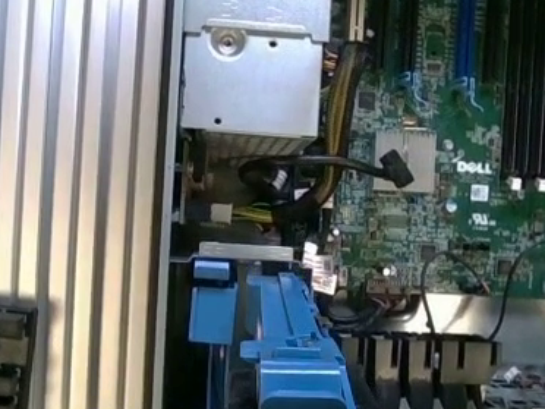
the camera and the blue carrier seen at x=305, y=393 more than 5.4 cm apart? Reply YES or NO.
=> YES.
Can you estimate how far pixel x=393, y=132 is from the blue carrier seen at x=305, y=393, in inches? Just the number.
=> 12.9
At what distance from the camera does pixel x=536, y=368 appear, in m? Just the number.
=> 0.434
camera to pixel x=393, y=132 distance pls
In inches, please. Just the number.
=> 16.6
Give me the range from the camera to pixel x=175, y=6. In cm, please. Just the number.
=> 26.1
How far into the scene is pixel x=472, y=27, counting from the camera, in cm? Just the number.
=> 43.0
